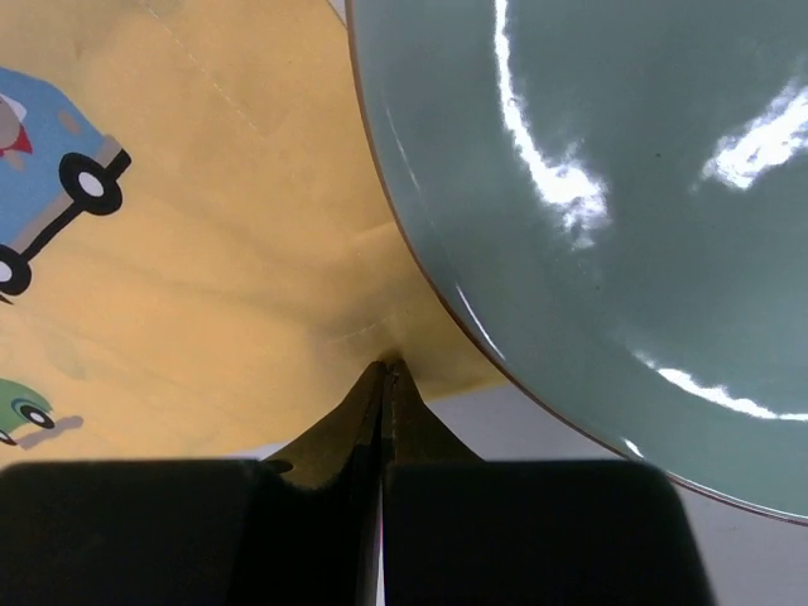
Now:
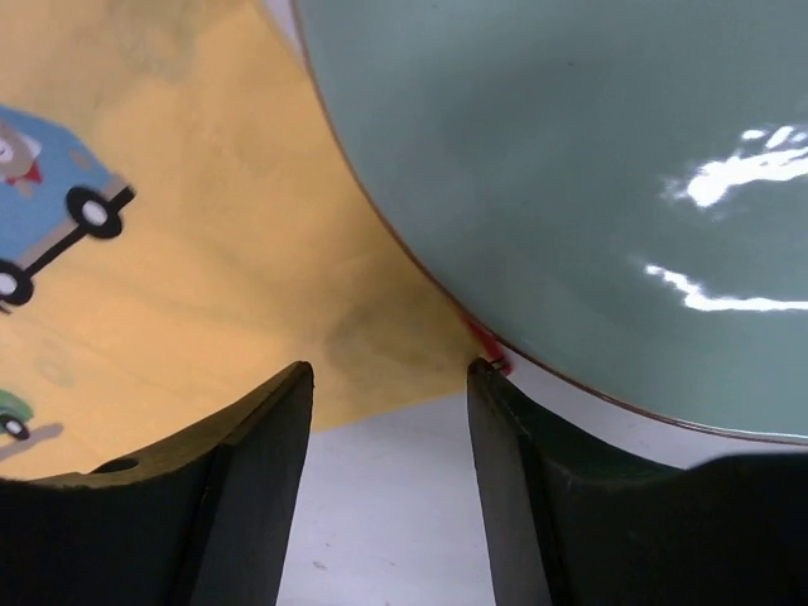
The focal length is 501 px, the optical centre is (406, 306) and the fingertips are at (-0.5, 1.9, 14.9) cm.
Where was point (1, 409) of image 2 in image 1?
[21, 401]
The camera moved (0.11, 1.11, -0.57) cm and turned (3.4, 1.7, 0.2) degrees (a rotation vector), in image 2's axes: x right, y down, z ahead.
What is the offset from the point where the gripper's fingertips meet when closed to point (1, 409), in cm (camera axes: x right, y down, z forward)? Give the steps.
Same point in image 1: (21, 401)
Lens distortion: small
With the camera's turn undone = (21, 401) rotated by (-3.4, -1.7, -0.2) degrees = (-8, 436)
Parallax in y = 436 - 409 = 27 px
Pixels from centre = 436 - 306 = 130 px
Depth = (focal length * move down - pixels from centre * move ahead) / parallax = (501 * 1.11 - 130 * (-0.57)) / 27 = (556.11 - (-74.1)) / 27 = 630.21 / 27 = 23.3 cm
Right of the camera ~ -19.1 cm
Down from the camera ~ 4.9 cm
From the fingertips = (right, down, depth) - fingertips = (-19.1, 4.9, 23.3) - (-0.5, 1.9, 14.9) = (-18.6, 3.0, 8.4) cm
Between the fingers? no
